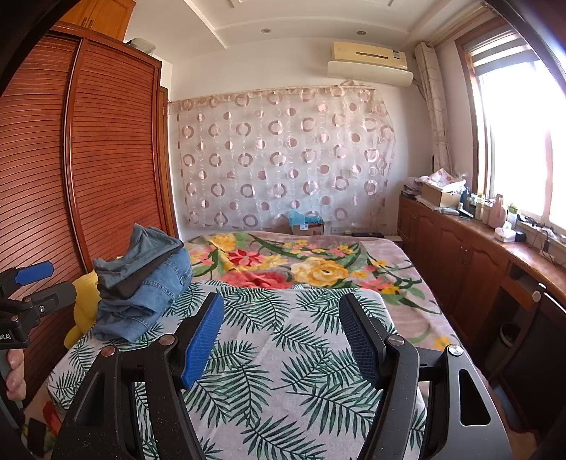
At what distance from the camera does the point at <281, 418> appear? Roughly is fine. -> 224 mm
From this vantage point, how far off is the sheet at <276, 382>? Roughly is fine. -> 284 mm
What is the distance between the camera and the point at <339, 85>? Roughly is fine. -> 1657 mm
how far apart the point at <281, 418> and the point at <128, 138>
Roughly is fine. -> 1349 mm
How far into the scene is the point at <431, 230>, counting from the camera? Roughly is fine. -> 1429 mm
